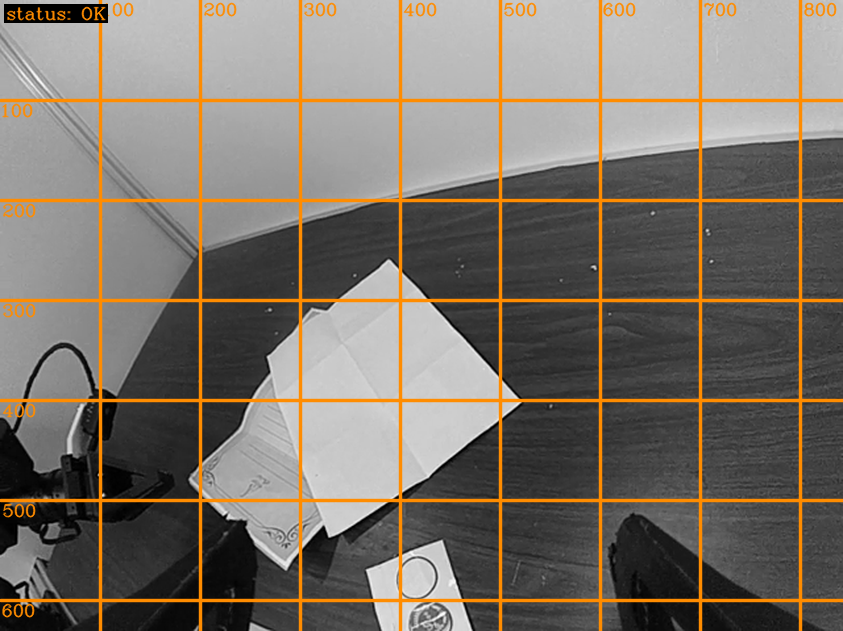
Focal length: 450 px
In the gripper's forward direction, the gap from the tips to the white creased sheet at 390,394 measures 266 millimetres.
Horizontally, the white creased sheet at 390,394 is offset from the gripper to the left.
